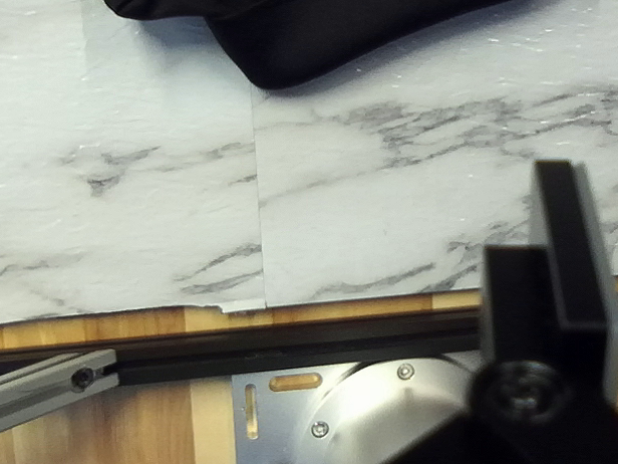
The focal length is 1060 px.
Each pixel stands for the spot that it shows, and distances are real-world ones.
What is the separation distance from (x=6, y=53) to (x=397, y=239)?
0.216 metres

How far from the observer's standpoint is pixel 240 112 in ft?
1.793

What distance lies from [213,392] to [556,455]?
1.621 ft

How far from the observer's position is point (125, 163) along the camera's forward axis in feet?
1.793

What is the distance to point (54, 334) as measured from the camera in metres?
0.562

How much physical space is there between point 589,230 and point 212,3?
0.424 m

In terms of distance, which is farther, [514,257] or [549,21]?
[549,21]

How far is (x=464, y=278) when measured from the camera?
0.575 meters

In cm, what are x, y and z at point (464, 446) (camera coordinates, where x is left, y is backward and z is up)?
(-1.5, -10.2, -2.1)

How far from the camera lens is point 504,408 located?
10.1cm

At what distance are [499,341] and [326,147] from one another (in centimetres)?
44.0

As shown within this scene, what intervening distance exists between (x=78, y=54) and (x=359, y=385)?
0.221 meters

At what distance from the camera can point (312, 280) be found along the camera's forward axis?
0.568m

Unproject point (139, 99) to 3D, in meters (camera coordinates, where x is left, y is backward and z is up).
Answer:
(0.083, -0.541, 0.066)

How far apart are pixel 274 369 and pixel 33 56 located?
7.81 inches

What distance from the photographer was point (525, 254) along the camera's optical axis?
5.17 inches

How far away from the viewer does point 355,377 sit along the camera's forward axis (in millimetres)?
571

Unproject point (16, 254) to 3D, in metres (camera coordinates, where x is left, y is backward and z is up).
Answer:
(0.143, -0.551, -0.011)

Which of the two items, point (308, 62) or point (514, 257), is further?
point (308, 62)

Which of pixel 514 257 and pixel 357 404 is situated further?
pixel 357 404

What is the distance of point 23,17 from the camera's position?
52.8cm
